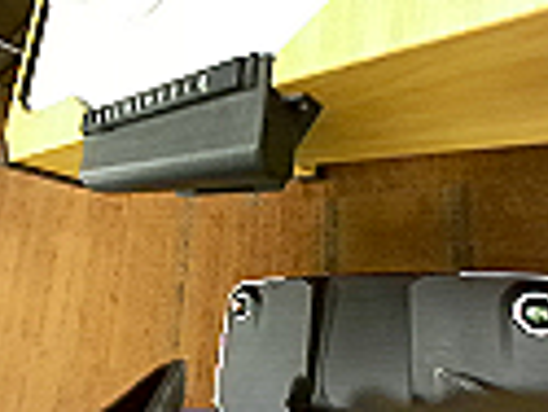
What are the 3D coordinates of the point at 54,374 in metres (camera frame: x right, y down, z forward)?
(-1.073, 0.829, 1.896)

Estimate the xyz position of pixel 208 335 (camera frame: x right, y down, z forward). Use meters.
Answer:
(-0.218, 0.429, 1.303)

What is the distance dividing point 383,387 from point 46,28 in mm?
793

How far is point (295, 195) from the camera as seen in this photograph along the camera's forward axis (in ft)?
3.923

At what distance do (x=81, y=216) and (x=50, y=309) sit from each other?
1.700ft

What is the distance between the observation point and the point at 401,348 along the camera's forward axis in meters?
0.676

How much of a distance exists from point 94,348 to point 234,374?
46.41 inches

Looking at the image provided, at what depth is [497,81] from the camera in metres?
0.212

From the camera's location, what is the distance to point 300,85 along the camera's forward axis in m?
0.235

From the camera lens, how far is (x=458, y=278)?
0.626 m

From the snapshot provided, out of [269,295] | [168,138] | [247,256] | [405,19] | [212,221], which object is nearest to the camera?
[405,19]

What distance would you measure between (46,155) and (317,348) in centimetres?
57.0

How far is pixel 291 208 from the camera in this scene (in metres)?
1.198

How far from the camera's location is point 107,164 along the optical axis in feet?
1.138

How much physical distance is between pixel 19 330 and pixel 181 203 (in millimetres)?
1529

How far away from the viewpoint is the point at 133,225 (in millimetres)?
1736

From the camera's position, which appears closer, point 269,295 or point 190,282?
point 269,295

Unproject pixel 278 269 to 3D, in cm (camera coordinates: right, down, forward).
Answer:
(1.2, 18.9, 118.1)

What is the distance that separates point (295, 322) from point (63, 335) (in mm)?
1628

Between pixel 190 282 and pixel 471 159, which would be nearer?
pixel 471 159

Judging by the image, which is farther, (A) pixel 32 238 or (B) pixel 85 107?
(A) pixel 32 238

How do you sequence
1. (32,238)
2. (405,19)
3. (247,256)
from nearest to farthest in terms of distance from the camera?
(405,19), (247,256), (32,238)

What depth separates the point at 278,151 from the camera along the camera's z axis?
0.807 ft
